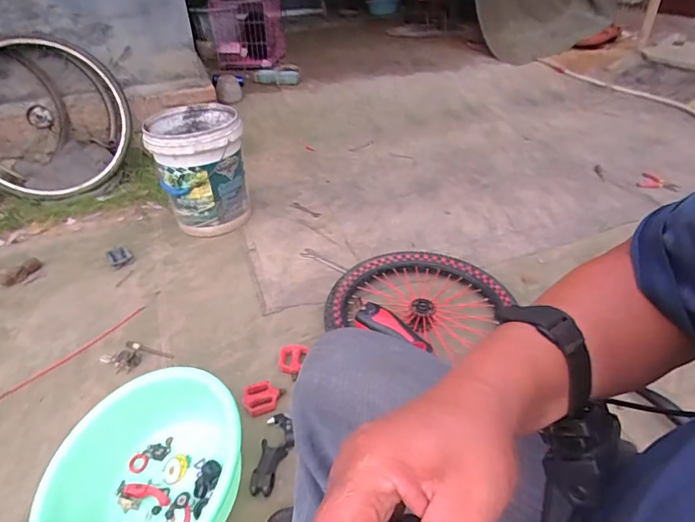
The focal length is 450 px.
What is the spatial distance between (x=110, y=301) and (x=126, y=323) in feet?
0.511

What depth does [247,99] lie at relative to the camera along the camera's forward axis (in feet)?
7.831

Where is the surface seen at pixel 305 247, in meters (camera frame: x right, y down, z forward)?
(-0.139, -0.045, 1.487)

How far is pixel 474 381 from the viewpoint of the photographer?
247 millimetres

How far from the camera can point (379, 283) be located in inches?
49.31

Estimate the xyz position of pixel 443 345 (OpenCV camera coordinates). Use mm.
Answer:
(235, 207, 1097)

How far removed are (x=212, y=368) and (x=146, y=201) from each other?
1.001 meters

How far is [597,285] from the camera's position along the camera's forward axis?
315 millimetres

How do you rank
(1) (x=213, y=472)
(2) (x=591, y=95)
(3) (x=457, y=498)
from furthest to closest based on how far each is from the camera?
(2) (x=591, y=95)
(1) (x=213, y=472)
(3) (x=457, y=498)

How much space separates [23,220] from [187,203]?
0.679 metres

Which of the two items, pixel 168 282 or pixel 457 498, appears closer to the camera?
pixel 457 498

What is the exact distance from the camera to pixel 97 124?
1913mm

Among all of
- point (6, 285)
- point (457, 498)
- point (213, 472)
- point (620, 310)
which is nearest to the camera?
point (457, 498)

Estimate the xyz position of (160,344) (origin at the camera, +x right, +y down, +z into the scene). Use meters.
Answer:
(-0.479, 0.214, 1.142)

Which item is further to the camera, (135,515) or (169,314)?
(169,314)

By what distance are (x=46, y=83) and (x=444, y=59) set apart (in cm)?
201.8

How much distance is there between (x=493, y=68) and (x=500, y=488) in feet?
8.931

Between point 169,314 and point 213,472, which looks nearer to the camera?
point 213,472

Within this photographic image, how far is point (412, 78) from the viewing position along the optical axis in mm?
2467

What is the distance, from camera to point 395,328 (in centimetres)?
105.9

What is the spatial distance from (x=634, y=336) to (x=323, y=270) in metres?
1.098

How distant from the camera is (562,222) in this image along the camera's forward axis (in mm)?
1491

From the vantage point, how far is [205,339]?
44.93 inches
